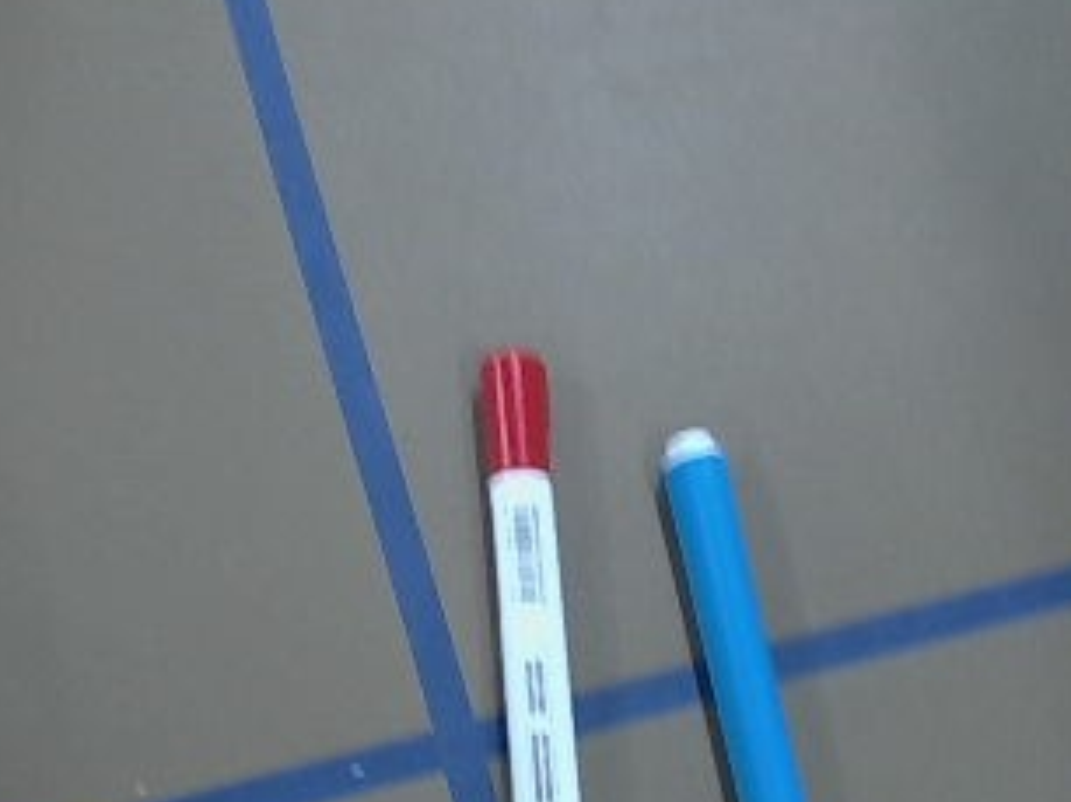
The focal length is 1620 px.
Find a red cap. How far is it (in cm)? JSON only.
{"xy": [516, 386], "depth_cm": 39.1}
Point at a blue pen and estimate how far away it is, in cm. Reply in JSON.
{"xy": [694, 467], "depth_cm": 38.8}
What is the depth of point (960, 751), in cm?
39.0
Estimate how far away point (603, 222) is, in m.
0.41
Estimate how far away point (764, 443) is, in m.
0.41
